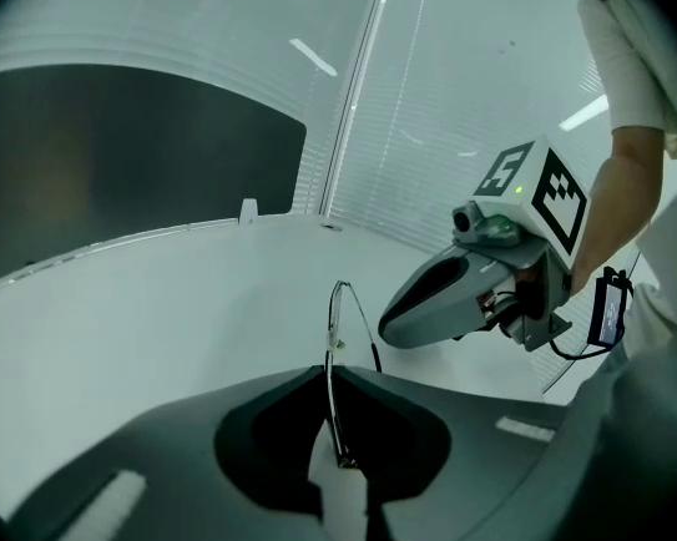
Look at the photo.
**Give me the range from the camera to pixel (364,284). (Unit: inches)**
11.0 in

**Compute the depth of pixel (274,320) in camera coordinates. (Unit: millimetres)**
168 mm

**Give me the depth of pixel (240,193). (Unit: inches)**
13.6 in

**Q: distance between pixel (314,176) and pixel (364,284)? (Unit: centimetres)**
49.8 cm

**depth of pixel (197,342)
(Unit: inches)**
4.8 in

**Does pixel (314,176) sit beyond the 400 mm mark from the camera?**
Yes

